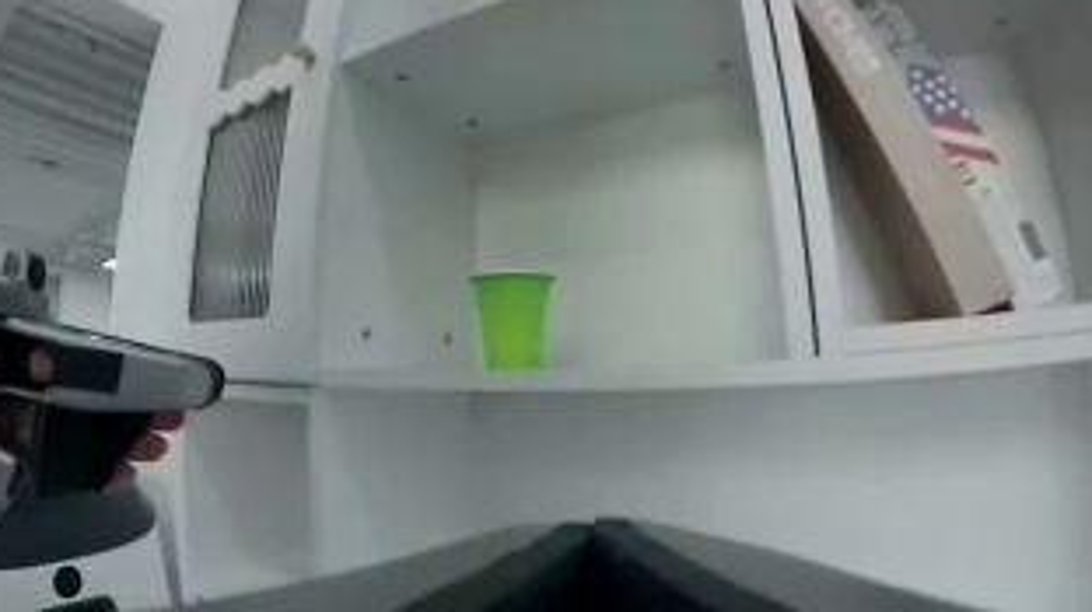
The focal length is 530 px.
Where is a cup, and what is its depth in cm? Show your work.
Location: (509, 323)
Edge pixels: (512, 271), (512, 372)
Span in pixels = 372 - 271 = 101 px
Actual span ≈ 8.3 cm
Depth = focal length * actual span / span in pixels = 530 * 8.3 / 101 = 43.6 cm
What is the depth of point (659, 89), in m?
0.58
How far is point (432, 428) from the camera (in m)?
0.55
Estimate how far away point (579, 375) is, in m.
0.34
